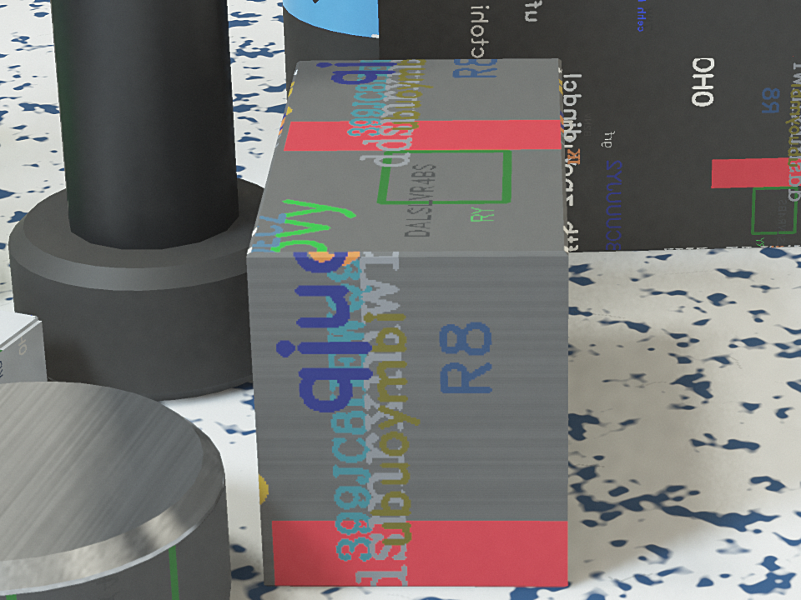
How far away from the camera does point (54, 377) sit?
61.3 cm

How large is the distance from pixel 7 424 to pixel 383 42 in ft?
0.604

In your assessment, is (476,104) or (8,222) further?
(8,222)

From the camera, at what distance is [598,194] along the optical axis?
0.679 meters

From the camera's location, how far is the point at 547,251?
49.4cm

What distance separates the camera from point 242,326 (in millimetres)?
606

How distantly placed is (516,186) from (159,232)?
0.370ft

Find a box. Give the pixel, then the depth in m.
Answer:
(414, 327), 0.502 m

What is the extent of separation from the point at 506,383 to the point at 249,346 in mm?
119

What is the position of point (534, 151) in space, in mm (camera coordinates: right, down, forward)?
(29, -32, 545)

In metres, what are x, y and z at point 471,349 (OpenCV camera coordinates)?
(0.014, 0.010, 0.503)

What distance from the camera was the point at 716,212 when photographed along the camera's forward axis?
68.2 cm

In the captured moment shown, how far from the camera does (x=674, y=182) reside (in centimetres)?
67.8

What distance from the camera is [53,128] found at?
2.583 feet

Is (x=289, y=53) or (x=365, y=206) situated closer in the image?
(x=365, y=206)

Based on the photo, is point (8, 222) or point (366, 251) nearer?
point (366, 251)

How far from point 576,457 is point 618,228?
0.120 m

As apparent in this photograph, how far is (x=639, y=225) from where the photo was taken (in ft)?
2.241
